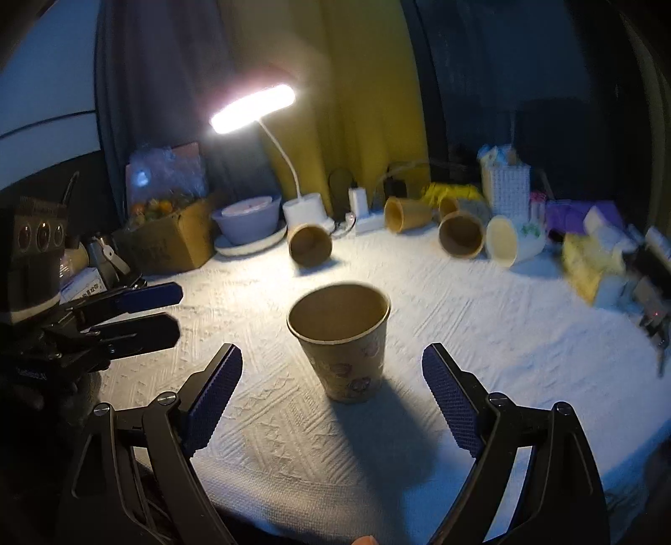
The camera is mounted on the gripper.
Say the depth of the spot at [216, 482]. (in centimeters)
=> 13.9
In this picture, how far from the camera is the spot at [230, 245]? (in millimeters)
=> 560
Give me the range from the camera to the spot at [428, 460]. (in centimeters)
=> 13.8
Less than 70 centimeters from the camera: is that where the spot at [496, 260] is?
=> yes
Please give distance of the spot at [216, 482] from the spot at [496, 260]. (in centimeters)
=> 42.9
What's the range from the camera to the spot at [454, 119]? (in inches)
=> 20.6
